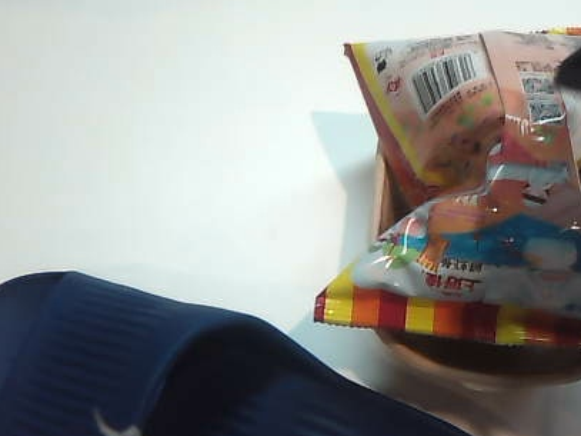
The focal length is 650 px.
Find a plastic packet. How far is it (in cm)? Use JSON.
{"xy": [500, 259], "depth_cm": 23.9}
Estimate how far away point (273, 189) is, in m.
0.380
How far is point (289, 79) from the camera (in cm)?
42.1
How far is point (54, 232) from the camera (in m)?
0.378
